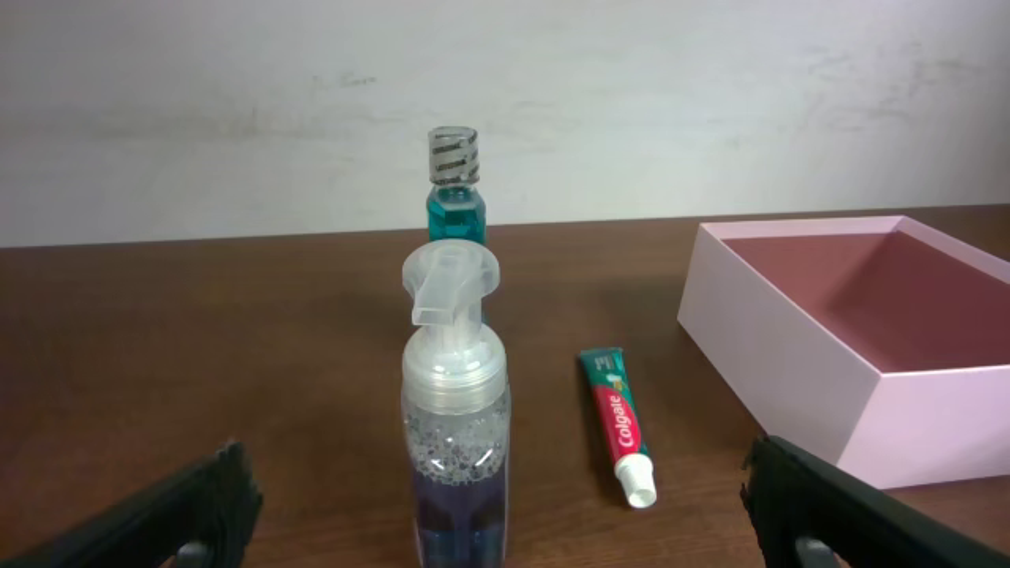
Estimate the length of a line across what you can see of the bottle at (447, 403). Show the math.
Physical size ≈ 4.0 cm
Endpoints: (401, 403), (510, 403)
Size in the image = 510 - 401 = 109 px
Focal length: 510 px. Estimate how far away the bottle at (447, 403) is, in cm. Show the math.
Distance = focal length * physical size / size in the image = 510 * 4.0 / 109 = 18.7 cm
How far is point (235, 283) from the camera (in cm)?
49.9
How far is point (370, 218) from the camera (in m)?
0.61
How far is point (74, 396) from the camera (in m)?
0.35
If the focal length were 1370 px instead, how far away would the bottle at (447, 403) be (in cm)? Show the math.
Distance = focal length * physical size / size in the image = 1370 * 4.0 / 109 = 50.3 cm
